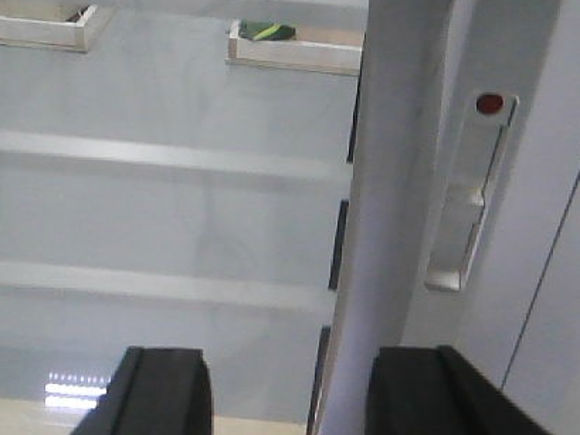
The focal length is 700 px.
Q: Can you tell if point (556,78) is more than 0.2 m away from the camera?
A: yep
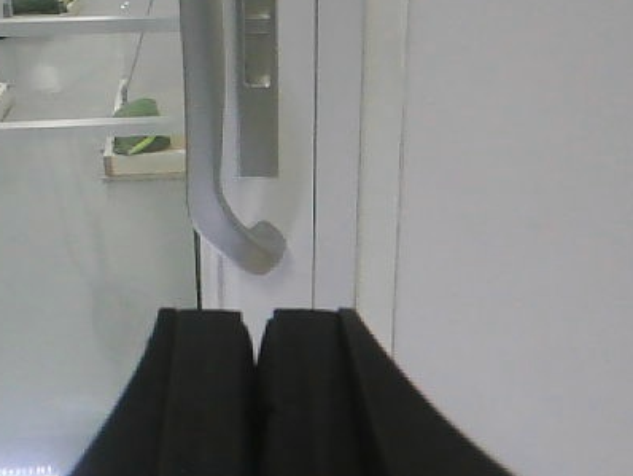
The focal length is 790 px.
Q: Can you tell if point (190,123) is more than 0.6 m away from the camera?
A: nope
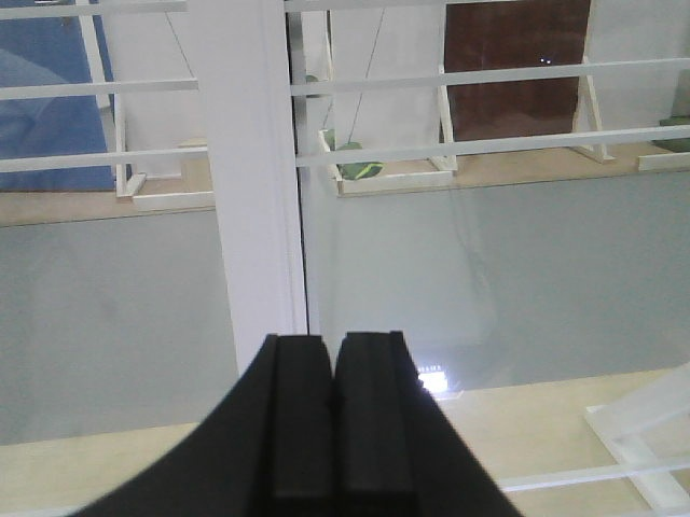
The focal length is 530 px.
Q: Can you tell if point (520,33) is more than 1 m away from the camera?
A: nope
